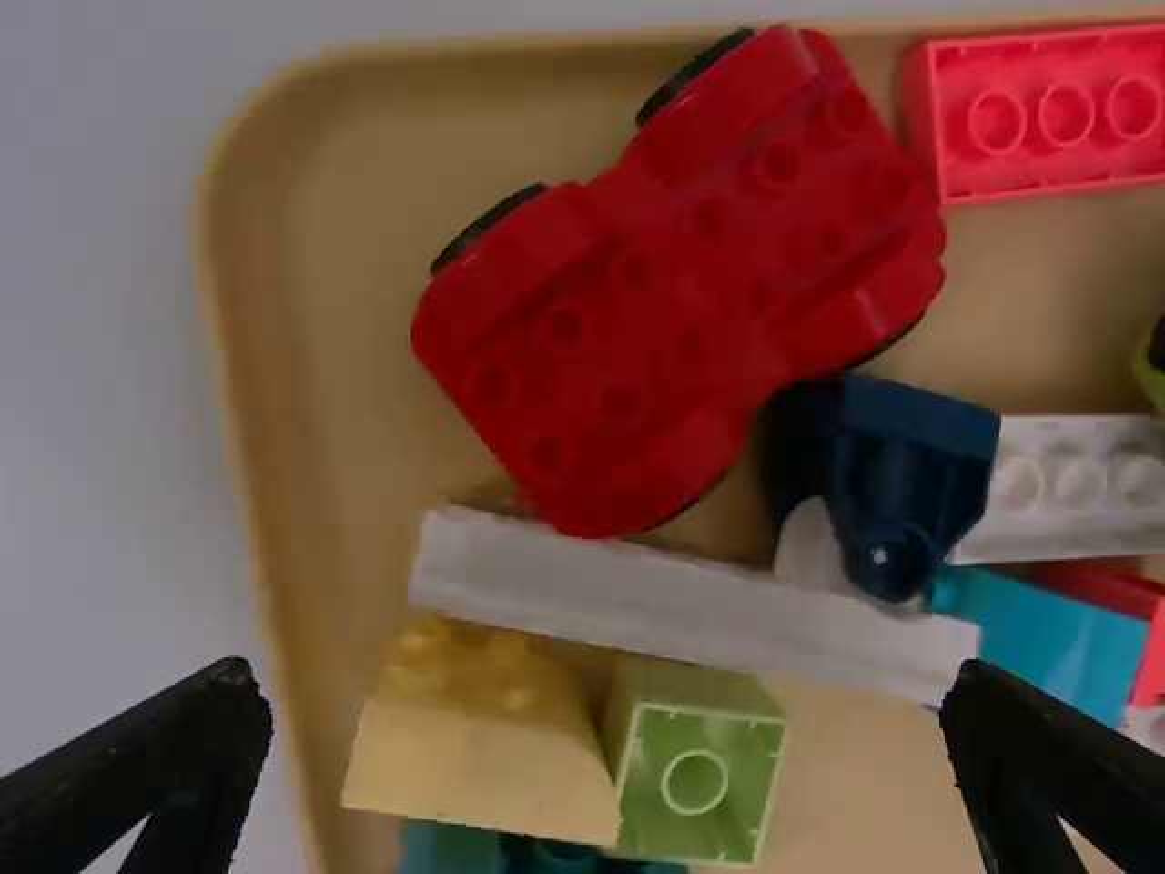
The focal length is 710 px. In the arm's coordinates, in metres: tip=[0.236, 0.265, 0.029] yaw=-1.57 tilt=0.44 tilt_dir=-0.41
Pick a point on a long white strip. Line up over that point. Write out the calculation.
Long white strip: at (681, 609)
Where the gripper would land: (564, 622)
Offset right in the image ≈ 0.021 m
Offset up in the image ≈ 0.003 m
Image right, in the arm's axes = (cos(yaw), sin(yaw)) = (cos(-1.57), sin(-1.57)) = (0.001, -1.000)
Image up, in the arm's axes = (-sin(yaw), cos(yaw)) = (1.000, 0.001)
Move = offset right × image right + offset up × image up = 0.021 × (0.001, -1.000) + 0.003 × (1.000, 0.001) = (0.003, -0.021) m
Target = tip + move = (0.236, 0.265) + (0.003, -0.021) = (0.239, 0.244) m
Length of the move = √(0.003² + (-0.021)²) = 0.021 m
Lined up before moving (within 0.02 m)? 0.021 ≥ 0.02, so no
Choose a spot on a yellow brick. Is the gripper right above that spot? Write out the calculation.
Yellow brick: at (483, 738)
Where the gripper would land: (564, 622)
Offset right in the image ≈ -0.015 m
Offset up in the image ≈ -0.016 m
Image right, in the arm's axes = (cos(yaw), sin(yaw)) = (cos(-1.57), sin(-1.57)) = (0.001, -1.000)
Image up, in the arm's axes = (-sin(yaw), cos(yaw)) = (1.000, 0.001)
Move = offset right × image right + offset up × image up = -0.015 × (0.001, -1.000) + (-0.016) × (1.000, 0.001) = (-0.016, 0.015) m
Target = tip + move = (0.236, 0.265) + (-0.016, 0.015) = (0.220, 0.280) m
Length of the move = √((-0.016)² + 0.015²) = 0.022 m
Lined up (within 0.02 m)? 0.022 ≥ 0.02, so no
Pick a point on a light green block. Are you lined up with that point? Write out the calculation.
Light green block: at (696, 762)
Where the gripper would land: (564, 622)
Offset right in the image ≈ 0.025 m
Offset up in the image ≈ -0.029 m
Image right, in the arm's axes = (cos(yaw), sin(yaw)) = (cos(-1.57), sin(-1.57)) = (0.001, -1.000)
Image up, in the arm's axes = (-sin(yaw), cos(yaw)) = (1.000, 0.001)
Move = offset right × image right + offset up × image up = 0.025 × (0.001, -1.000) + (-0.029) × (1.000, 0.001) = (-0.029, -0.025) m
Target = tip + move = (0.236, 0.265) + (-0.029, -0.025) = (0.207, 0.240) m
Length of the move = √((-0.029)² + (-0.025)²) = 0.038 m
Lined up (within 0.02 m)? 0.038 ≥ 0.02, so no
